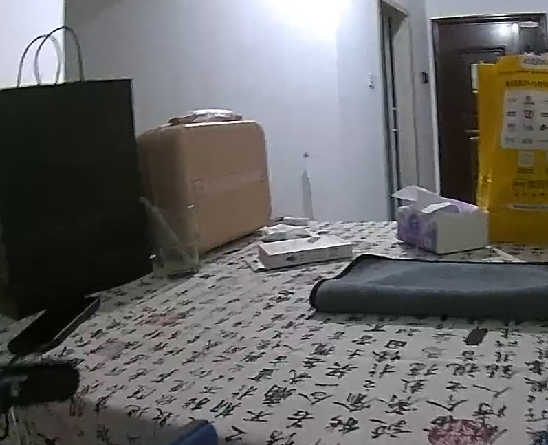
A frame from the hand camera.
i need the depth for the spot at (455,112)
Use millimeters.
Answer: 4826 mm
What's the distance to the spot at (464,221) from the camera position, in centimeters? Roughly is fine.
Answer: 74 cm
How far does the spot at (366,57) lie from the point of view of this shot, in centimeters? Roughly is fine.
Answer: 360 cm
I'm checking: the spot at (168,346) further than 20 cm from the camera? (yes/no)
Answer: yes
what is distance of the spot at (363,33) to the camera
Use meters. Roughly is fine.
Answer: 3.54 m
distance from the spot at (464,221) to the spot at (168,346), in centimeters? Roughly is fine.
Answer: 48 cm
